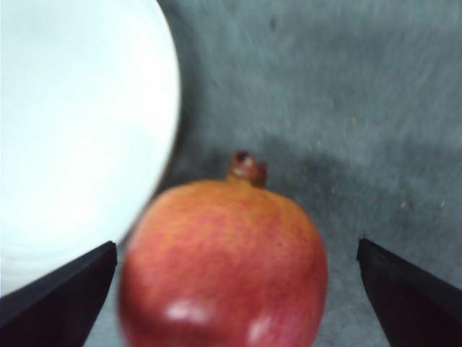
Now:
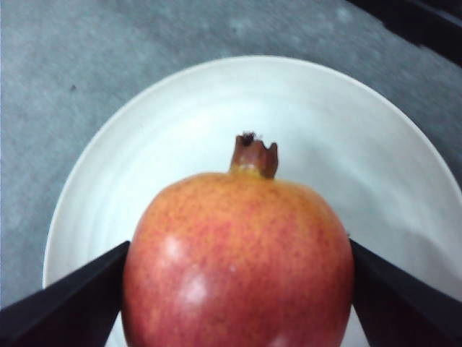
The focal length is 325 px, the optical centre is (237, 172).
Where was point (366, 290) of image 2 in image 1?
on the gripper
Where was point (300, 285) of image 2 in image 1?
moved
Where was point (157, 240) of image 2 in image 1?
moved
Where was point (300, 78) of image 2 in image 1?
out of view
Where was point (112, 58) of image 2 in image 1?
out of view
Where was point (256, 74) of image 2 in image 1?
out of view
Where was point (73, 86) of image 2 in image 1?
out of view
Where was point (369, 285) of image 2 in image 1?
on the gripper
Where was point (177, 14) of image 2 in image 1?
out of view
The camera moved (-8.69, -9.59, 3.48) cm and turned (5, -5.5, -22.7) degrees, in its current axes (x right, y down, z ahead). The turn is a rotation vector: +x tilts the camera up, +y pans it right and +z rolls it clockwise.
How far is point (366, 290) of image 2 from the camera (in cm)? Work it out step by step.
Match in image 1: it moves with the camera, so can't triangulate
Depth by eye ≈ 10.5 cm
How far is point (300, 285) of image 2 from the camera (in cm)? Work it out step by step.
Match in image 1: it moved, so can't triangulate
Depth by eye ≈ 8.3 cm
